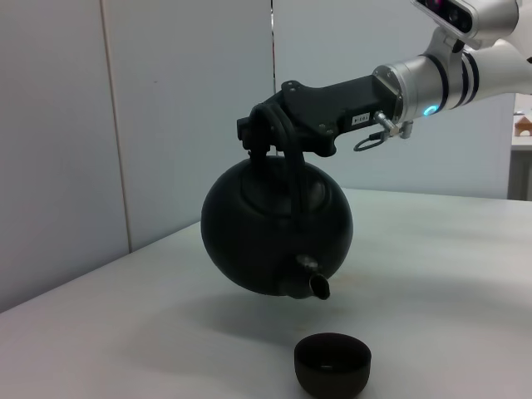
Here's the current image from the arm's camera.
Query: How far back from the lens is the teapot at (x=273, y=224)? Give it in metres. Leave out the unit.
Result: 0.381
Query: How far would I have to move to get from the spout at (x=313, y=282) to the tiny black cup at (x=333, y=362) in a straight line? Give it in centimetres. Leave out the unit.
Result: 5.9
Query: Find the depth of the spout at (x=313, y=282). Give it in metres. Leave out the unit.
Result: 0.366
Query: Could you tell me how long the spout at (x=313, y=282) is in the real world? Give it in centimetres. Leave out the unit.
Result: 3.7
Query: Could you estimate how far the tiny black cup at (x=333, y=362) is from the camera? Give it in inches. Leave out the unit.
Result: 14.4
